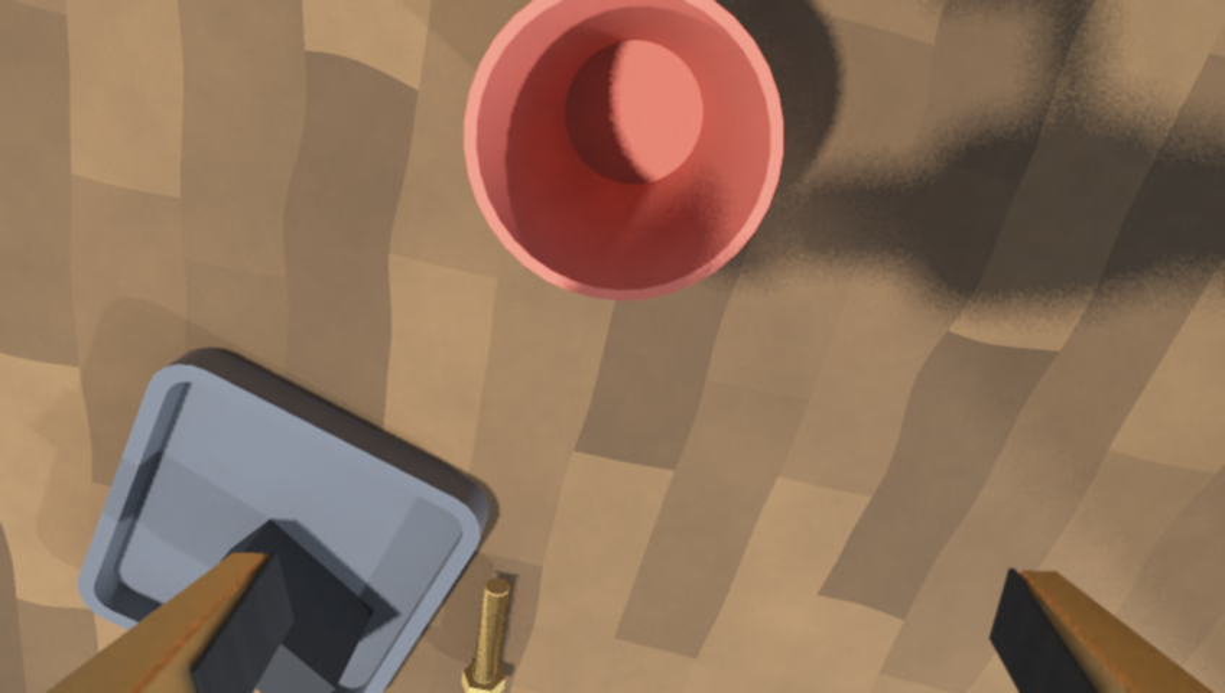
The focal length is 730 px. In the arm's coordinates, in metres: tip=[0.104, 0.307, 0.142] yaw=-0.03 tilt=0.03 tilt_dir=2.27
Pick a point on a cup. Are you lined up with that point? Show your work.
Cup: at (623, 142)
Where the gripper would land: (650, 251)
Gap right in the picture ≈ -0.010 m
Gap up in the picture ≈ 0.043 m
Picture right, in the arm's axes = (cos(yaw), sin(yaw)) = (cos(-0.03), sin(-0.03)) = (1.000, -0.030)
Picture up, in the arm's axes = (-sin(yaw), cos(yaw)) = (0.030, 1.000)
Move = gap right * picture right + gap up * picture up = -0.010 * (1.000, -0.030) + 0.043 * (0.030, 1.000) = (-0.009, 0.043) m
Goal = tip + move = (0.104, 0.307) + (-0.009, 0.043) = (0.095, 0.350) m
Distance to move = sqrt((-0.009)^2 + 0.043^2) = 0.044 m
Lined up (within 0.02 m)? 0.044 >= 0.02, so no
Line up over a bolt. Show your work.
Bolt: at (488, 641)
Where the gripper would land: (650, 251)
Gap right in the picture ≈ -0.073 m
Gap up in the picture ≈ -0.189 m
Picture right, in the arm's axes = (cos(yaw), sin(yaw)) = (cos(-0.03), sin(-0.03)) = (1.000, -0.030)
Picture up, in the arm's axes = (-sin(yaw), cos(yaw)) = (0.030, 1.000)
Move = gap right * picture right + gap up * picture up = -0.073 * (1.000, -0.030) + (-0.189) * (0.030, 1.000) = (-0.079, -0.187) m
Goal = tip + move = (0.104, 0.307) + (-0.079, -0.187) = (0.025, 0.120) m
Distance to move = sqrt((-0.079)^2 + (-0.187)^2) = 0.203 m
Lined up to begin with (within 0.02 m)? 0.203 >= 0.02, so no
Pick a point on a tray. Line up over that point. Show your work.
Tray: at (262, 474)
Where the gripper would land: (650, 251)
Gap right in the picture ≈ -0.176 m
Gap up in the picture ≈ -0.106 m
Picture right, in the arm's axes = (cos(yaw), sin(yaw)) = (cos(-0.03), sin(-0.03)) = (1.000, -0.030)
Picture up, in the arm's axes = (-sin(yaw), cos(yaw)) = (0.030, 1.000)
Move = gap right * picture right + gap up * picture up = -0.176 * (1.000, -0.030) + (-0.106) * (0.030, 1.000) = (-0.179, -0.101) m
Goal = tip + move = (0.104, 0.307) + (-0.179, -0.101) = (-0.075, 0.206) m
Distance to move = sqrt((-0.179)^2 + (-0.101)^2) = 0.206 m
Lined up to begin with (within 0.02 m)? 0.206 >= 0.02, so no
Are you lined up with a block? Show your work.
Block: at (315, 615)
Where the gripper would land: (650, 251)
Gap right in the picture ≈ -0.149 m
Gap up in the picture ≈ -0.165 m
Picture right, in the arm's axes = (cos(yaw), sin(yaw)) = (cos(-0.03), sin(-0.03)) = (1.000, -0.030)
Picture up, in the arm's axes = (-sin(yaw), cos(yaw)) = (0.030, 1.000)
Move = gap right * picture right + gap up * picture up = -0.149 * (1.000, -0.030) + (-0.165) * (0.030, 1.000) = (-0.154, -0.161) m
Goal = tip + move = (0.104, 0.307) + (-0.154, -0.161) = (-0.050, 0.146) m
Distance to move = sqrt((-0.154)^2 + (-0.161)^2) = 0.223 m
Lined up (within 0.02 m)? 0.223 >= 0.02, so no
